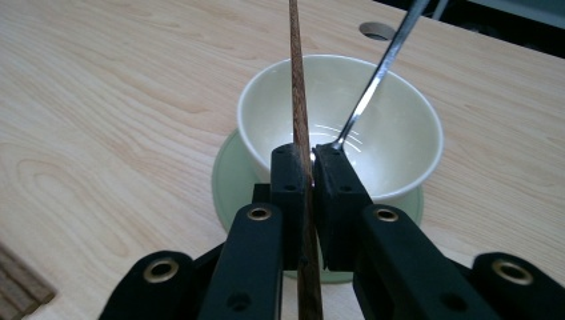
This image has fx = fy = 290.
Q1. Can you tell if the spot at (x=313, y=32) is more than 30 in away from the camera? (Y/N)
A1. N

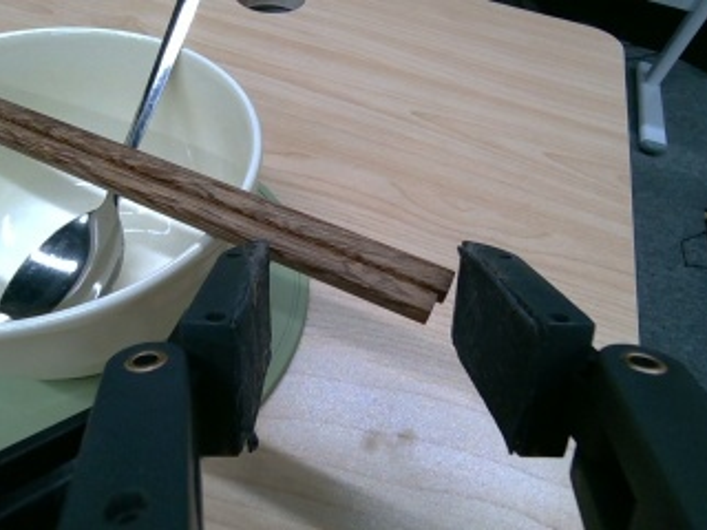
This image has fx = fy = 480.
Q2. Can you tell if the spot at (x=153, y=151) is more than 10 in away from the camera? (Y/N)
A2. N

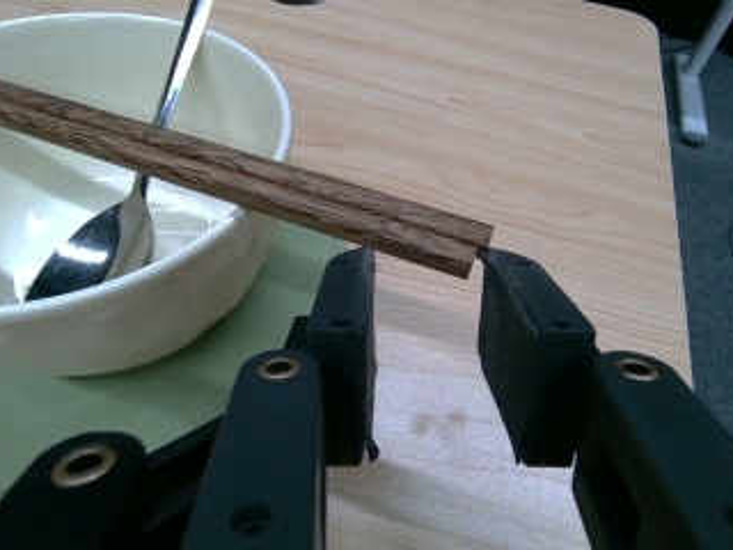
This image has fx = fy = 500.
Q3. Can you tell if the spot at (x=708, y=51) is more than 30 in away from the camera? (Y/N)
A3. Y

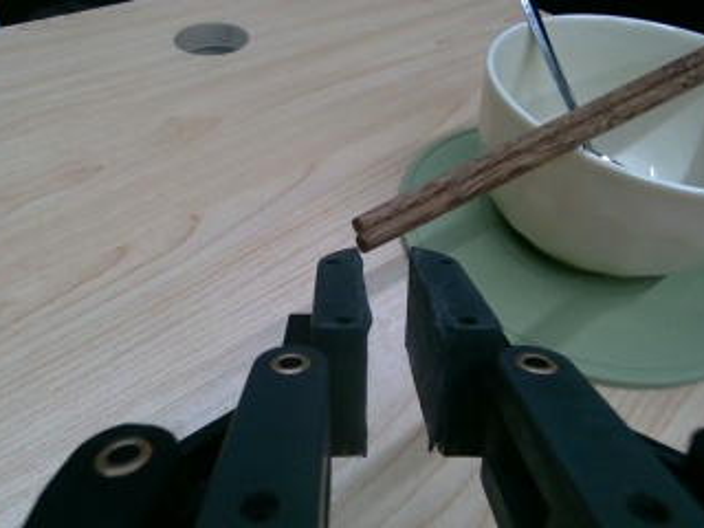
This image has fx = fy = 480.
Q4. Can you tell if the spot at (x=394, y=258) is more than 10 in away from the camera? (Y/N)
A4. N

